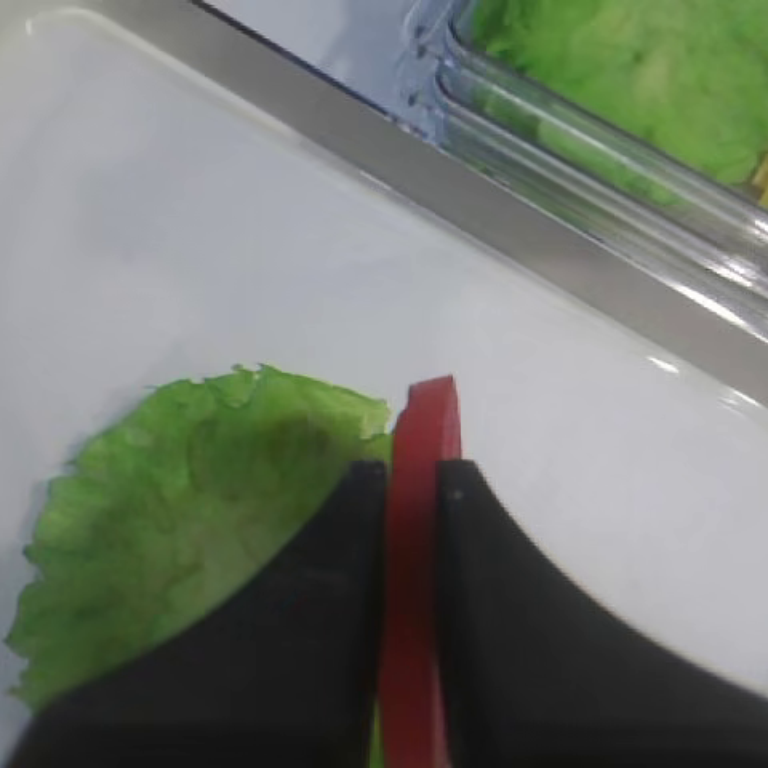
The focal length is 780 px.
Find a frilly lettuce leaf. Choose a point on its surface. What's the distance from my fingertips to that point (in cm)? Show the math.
Where the fingertips would meet: at (411, 520), depth ≈ 12.2 cm
Frilly lettuce leaf: at (202, 512), depth ≈ 20.5 cm
Forward = object depth − fingertip depth = 20.5 − 12.2 = 8.3 cm
Right of the fingertips ≈ -5.5 cm
Down from the fingertips ≈ 1.5 cm
Straight-line distance = √(forward² + right² + down²) = √(8.3² + (-5.5)² + 1.5²) = 10.1 cm
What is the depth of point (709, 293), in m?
0.233
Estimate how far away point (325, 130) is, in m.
0.251
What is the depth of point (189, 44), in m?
0.249
